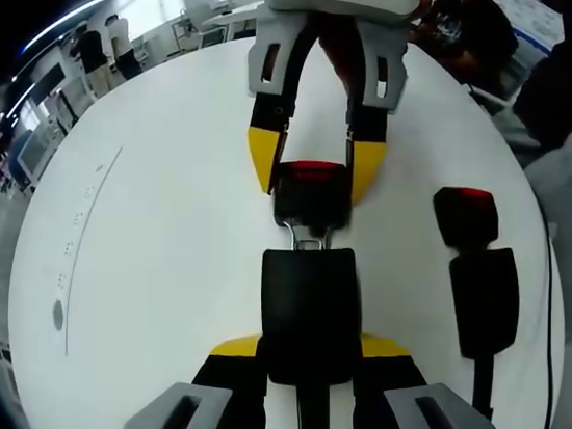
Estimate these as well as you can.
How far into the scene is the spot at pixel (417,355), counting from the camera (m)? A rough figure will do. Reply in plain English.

The estimated depth of the spot at pixel (417,355) from the camera is 0.10 m.

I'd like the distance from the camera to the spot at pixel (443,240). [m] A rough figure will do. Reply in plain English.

The distance from the camera to the spot at pixel (443,240) is 0.13 m.

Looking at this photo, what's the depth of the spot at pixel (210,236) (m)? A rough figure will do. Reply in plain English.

Measured from the camera, the spot at pixel (210,236) is 0.15 m away.

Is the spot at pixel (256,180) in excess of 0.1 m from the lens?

yes

